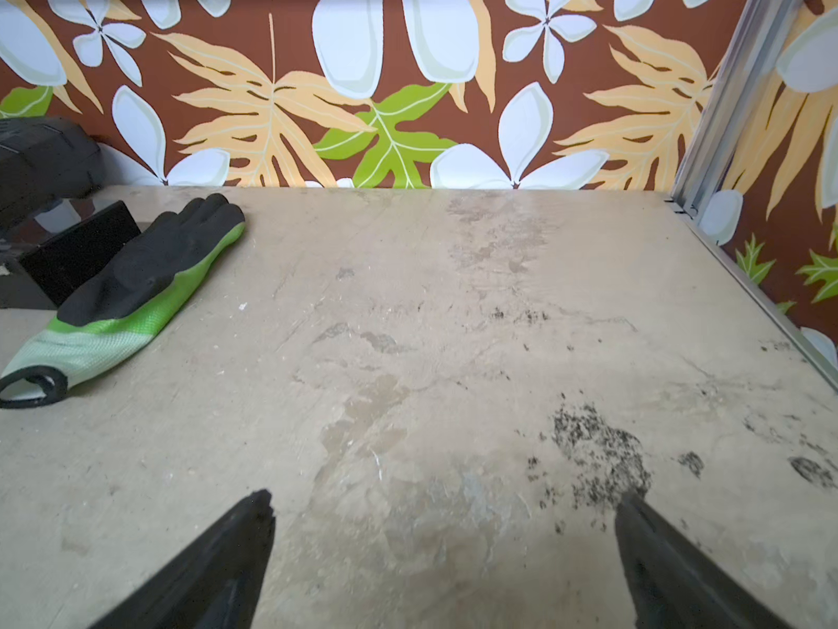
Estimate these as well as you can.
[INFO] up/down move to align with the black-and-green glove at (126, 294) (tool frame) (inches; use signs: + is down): 0.9
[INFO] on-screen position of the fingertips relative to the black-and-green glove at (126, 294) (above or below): below
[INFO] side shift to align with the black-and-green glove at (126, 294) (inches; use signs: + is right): -9.5
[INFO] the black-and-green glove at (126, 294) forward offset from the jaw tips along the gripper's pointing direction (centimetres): 18.6
